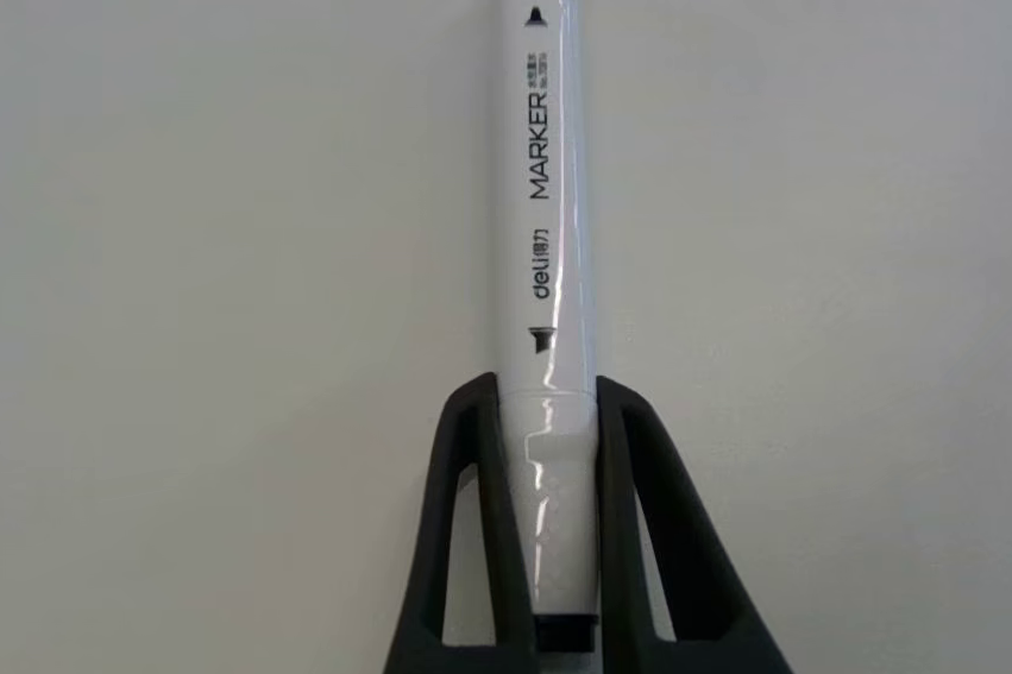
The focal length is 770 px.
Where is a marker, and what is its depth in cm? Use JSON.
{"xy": [548, 411], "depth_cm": 11.3}
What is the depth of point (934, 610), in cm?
11.3
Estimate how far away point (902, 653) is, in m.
0.111
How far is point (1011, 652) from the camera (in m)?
0.111
